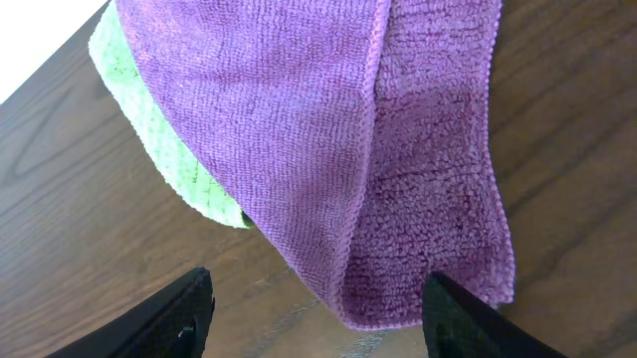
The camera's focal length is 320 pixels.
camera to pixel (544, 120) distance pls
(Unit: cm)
Pixel (544, 120) is at a depth of 11.3 centimeters.
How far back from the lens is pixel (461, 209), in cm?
Along the camera's viewing axis, pixel (461, 209) is 11.4 centimeters out.
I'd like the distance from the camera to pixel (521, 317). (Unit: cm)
The z-distance from the camera to pixel (521, 317) is 10.4 centimeters.
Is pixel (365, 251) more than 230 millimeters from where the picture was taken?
no
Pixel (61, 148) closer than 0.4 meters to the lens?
yes
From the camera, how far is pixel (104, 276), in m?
The distance between the lens and pixel (104, 276) is 0.206 meters.
